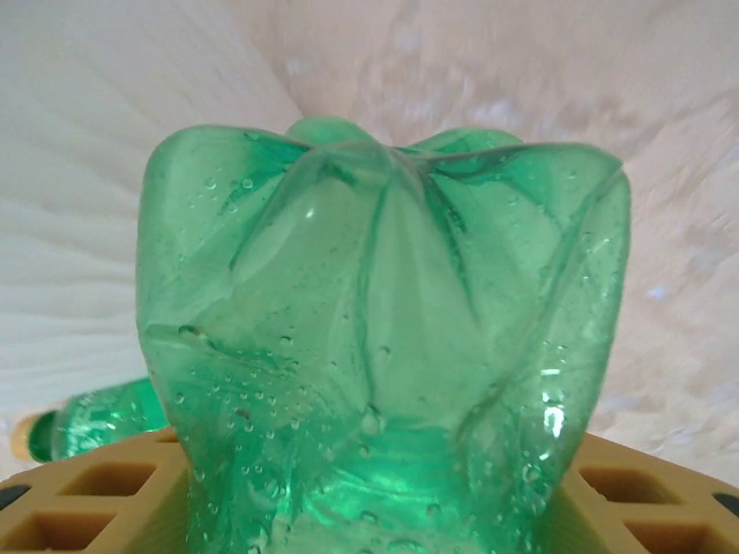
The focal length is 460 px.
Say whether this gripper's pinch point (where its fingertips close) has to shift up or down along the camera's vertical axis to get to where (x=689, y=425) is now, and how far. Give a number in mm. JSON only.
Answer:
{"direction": "down", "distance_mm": 42}

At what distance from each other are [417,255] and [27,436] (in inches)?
12.45

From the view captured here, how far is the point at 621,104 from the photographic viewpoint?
0.817ft

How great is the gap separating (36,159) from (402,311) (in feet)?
1.200

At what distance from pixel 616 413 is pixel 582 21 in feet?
0.720

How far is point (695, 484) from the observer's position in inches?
2.52

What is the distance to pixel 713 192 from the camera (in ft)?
0.766

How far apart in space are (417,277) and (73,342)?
327mm

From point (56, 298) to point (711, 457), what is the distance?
40.8 centimetres

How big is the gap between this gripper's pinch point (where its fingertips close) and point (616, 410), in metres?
0.195

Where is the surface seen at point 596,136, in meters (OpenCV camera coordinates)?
(0.128, -0.076, 0.251)

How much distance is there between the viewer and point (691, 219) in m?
0.235

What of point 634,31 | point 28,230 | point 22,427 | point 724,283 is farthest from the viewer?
point 28,230

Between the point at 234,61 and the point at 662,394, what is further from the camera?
the point at 234,61

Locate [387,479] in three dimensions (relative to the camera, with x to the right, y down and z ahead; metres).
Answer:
(0.003, 0.029, 0.063)

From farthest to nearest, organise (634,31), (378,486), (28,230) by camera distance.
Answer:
(28,230)
(634,31)
(378,486)

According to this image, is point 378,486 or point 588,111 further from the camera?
point 588,111

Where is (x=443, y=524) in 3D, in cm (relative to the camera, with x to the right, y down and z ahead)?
(1.1, 3.5, 6.3)

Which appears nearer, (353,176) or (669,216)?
(353,176)

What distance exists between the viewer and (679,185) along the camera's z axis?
23.8 centimetres

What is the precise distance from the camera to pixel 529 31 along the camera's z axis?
0.266 metres

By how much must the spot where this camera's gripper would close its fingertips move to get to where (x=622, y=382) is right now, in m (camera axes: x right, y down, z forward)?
(0.133, 0.023, 0.142)

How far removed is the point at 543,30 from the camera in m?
0.264

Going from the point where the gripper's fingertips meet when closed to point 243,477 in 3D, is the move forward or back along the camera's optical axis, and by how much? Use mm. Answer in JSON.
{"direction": "back", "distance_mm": 30}

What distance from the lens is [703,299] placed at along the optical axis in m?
0.230

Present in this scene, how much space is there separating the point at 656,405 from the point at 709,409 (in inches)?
0.92

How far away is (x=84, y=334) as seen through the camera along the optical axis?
311 mm
